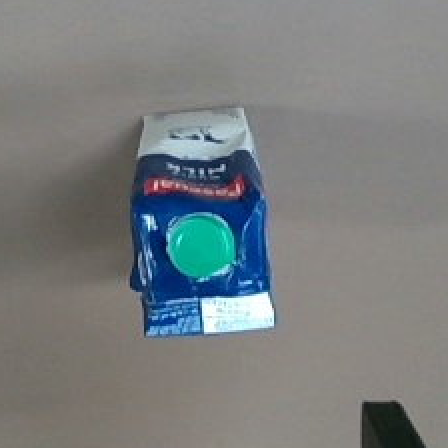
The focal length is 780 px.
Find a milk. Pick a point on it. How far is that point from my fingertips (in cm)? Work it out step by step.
Where the fingertips would meet: at (133, 417), depth ≈ 16.4 cm
Milk: at (201, 233), depth ≈ 38.8 cm
Ahead = object depth − fingertip depth = 38.8 − 16.4 = 22.4 cm
Right of the fingertips ≈ 1.9 cm
Down from the fingertips ≈ -1.1 cm
Total distance = √(ahead² + right² + down²) = √(22.4² + 1.9² + (-1.1)²) = 22.5 cm
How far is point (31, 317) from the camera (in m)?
0.611
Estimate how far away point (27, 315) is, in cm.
61.1
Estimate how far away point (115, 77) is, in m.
0.574
